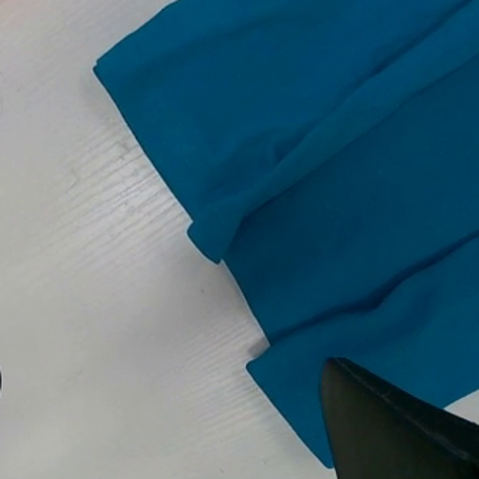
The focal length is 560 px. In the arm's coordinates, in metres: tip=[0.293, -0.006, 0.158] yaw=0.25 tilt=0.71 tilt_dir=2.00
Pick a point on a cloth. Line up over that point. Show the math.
Cloth: pixel (395, 133)
Where the gripper would land: (213, 286)
Error right in the image ≈ 0.084 m
Error up in the image ≈ 0.075 m
Image right, in the arm's axes = (cos(yaw), sin(yaw)) = (cos(0.25), sin(0.25)) = (0.969, 0.247)
Image up, in the arm's axes = (-sin(yaw), cos(yaw)) = (-0.247, 0.969)
Move = error right × image right + error up × image up = 0.084 × (0.969, 0.247) + 0.075 × (-0.247, 0.969) = (0.063, 0.093) m
Target = tip + move = (0.293, -0.006) + (0.063, 0.093) = (0.356, 0.087) m
Length of the move = √(0.063² + 0.093²) = 0.112 m
Lined up to begin with (within 0.02 m)? 0.112 ≥ 0.02, so no
